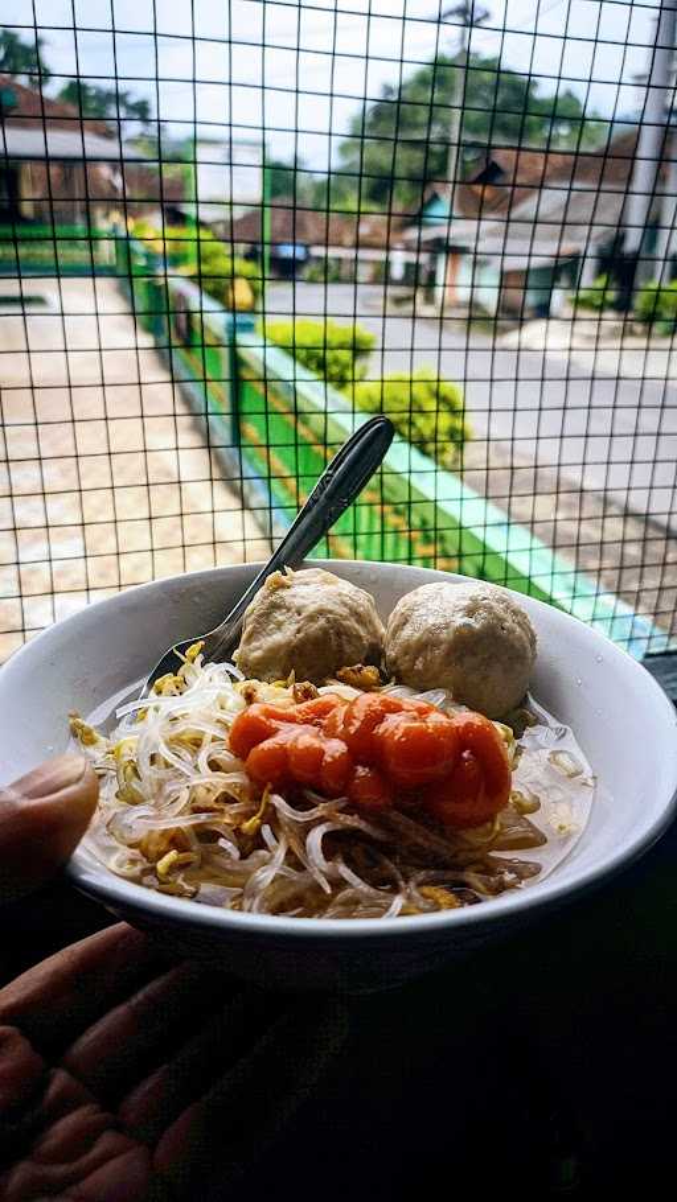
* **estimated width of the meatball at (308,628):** 5 centimetres
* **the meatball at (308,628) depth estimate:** 40 centimetres
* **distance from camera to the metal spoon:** 44 centimetres
